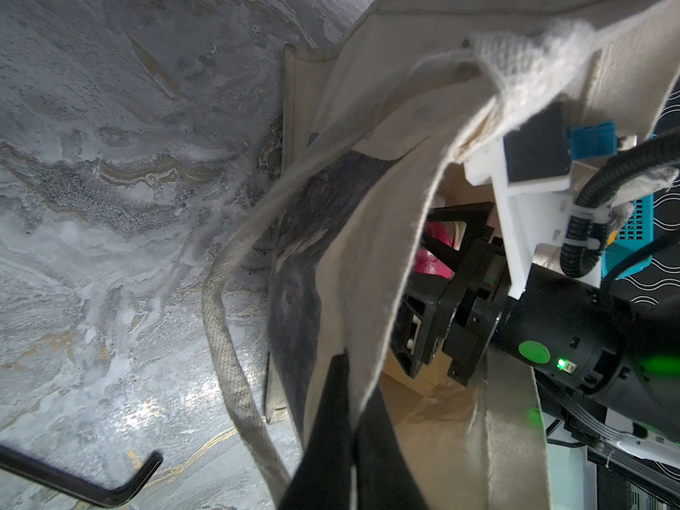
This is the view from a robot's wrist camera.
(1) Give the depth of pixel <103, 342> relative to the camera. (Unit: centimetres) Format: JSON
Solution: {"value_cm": 24.2}
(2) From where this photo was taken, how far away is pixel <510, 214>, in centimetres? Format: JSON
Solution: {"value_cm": 12.1}
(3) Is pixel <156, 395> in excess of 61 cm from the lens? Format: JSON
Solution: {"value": false}
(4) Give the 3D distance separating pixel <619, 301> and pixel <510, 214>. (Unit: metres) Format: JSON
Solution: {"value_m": 0.093}
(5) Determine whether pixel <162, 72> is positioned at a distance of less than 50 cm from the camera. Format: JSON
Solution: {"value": true}
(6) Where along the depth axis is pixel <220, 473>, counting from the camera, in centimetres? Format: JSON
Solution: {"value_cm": 29.1}
